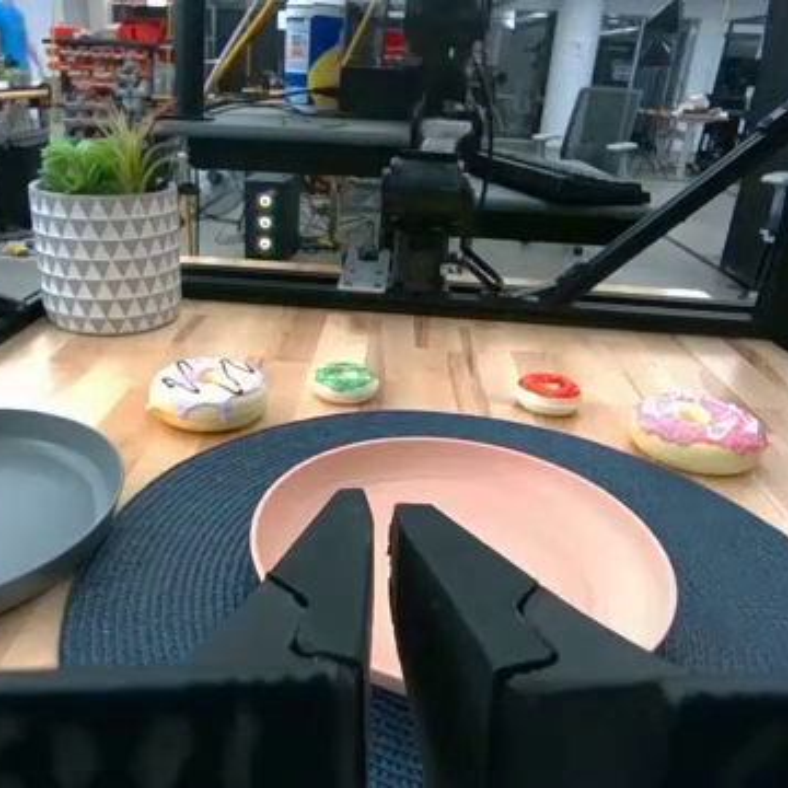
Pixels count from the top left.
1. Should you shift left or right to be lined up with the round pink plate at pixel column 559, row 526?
Looks like right.
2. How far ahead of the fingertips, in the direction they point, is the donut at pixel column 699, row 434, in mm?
About 347 millimeters, forward only.
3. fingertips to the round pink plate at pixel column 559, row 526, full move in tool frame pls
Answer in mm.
Shift 117 millimeters to the right, 140 millimeters down and 243 millimeters forward.
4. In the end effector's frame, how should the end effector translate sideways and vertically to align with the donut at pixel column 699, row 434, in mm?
The in-plane displacement from the gripper axis to the donut at pixel column 699, row 434 amounts to 244 millimeters to the right and 129 millimeters down.
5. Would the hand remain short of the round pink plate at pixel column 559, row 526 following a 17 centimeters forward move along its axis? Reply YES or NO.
YES
